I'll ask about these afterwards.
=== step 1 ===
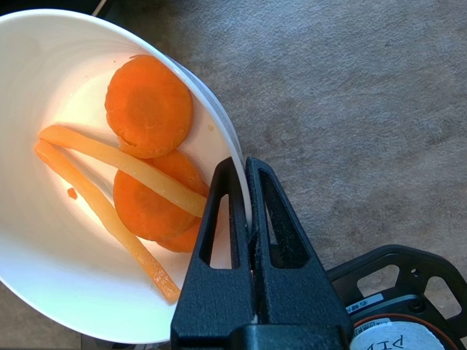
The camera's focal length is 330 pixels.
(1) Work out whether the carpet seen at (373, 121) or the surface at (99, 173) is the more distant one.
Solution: carpet seen at (373, 121)
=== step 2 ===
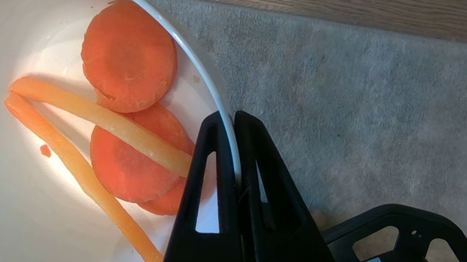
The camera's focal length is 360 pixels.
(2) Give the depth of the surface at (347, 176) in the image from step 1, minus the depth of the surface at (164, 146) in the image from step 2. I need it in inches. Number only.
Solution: 24.9
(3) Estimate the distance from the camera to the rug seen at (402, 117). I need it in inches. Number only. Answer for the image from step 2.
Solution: 29.9
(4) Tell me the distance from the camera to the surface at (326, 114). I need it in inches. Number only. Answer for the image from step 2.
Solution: 30.2
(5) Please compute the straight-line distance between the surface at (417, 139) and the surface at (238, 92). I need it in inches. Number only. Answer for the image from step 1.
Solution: 15.9
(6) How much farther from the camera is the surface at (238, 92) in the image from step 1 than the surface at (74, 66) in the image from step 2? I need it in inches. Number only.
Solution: 23.9
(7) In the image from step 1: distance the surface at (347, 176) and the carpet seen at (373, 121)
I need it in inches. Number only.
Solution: 5.3
